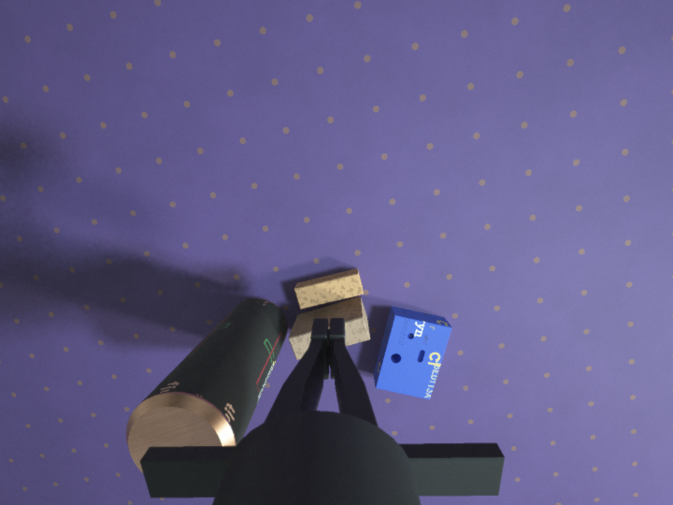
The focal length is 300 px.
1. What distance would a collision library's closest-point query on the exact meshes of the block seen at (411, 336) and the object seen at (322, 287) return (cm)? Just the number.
3.0
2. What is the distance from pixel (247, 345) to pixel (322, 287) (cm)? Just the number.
7.6
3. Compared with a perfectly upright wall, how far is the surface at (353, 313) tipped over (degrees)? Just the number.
0
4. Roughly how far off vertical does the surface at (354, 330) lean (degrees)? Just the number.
90
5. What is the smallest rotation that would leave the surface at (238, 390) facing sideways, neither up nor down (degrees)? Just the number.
0
